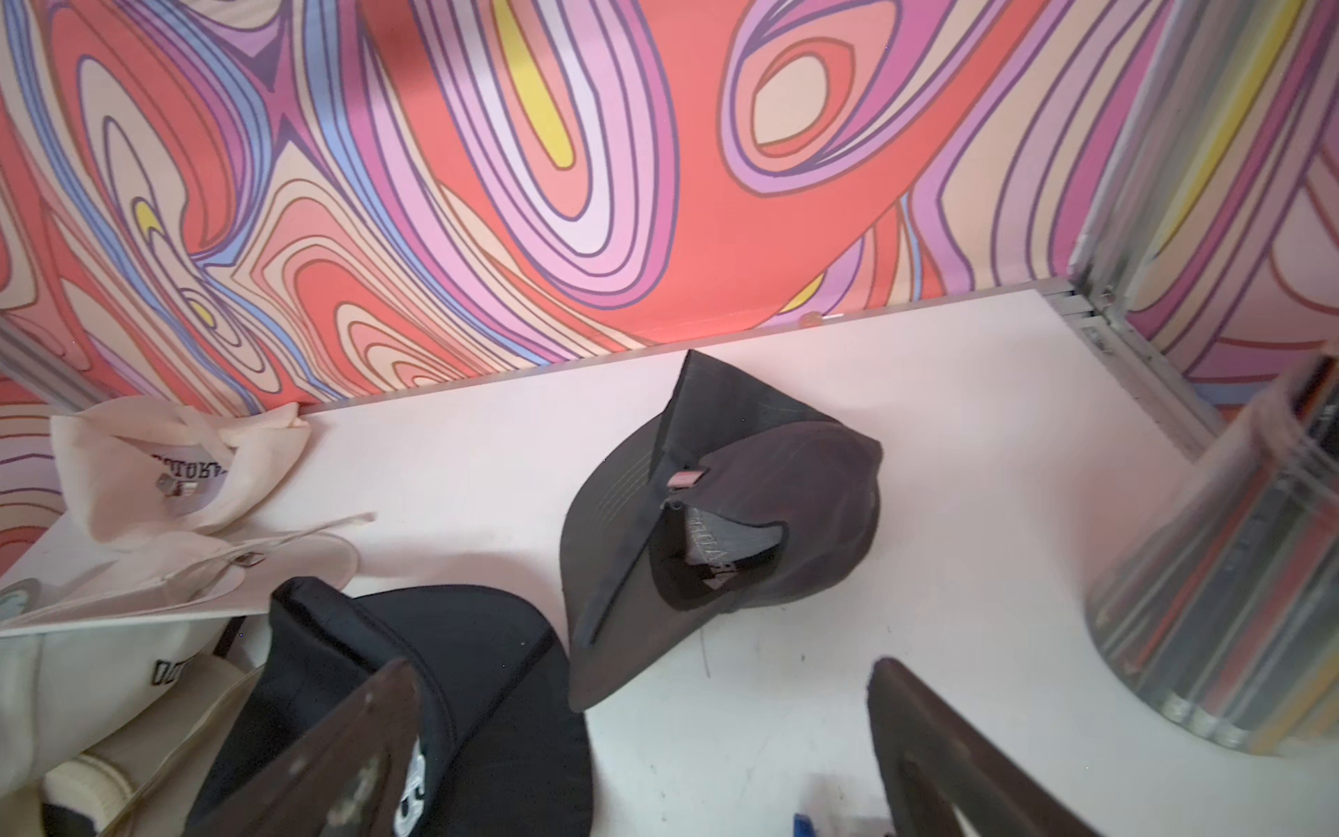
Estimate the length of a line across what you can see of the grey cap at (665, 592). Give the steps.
Physical size ~ 25.2 cm
Edge pixels: (574, 708), (812, 408)
Apparent size = sqrt((812 - 574)**2 + (708 - 408)**2) = 383 px
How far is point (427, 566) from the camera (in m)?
0.40
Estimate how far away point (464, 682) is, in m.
0.28
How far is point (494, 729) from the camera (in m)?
0.27
